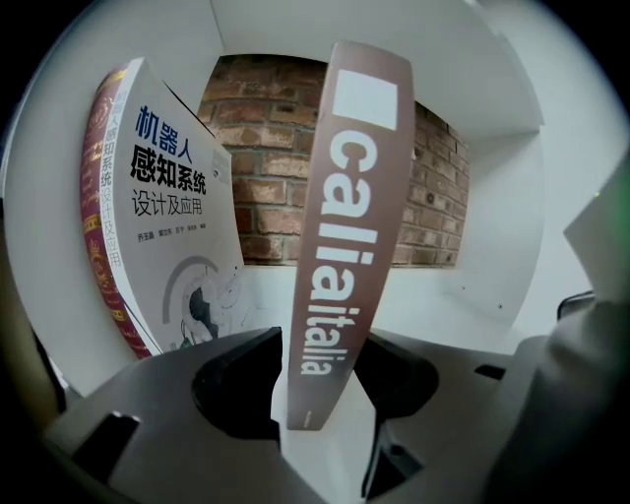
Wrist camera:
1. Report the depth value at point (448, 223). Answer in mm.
413 mm
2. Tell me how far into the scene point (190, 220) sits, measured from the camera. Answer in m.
0.103 m
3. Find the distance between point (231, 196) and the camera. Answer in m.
0.195 m
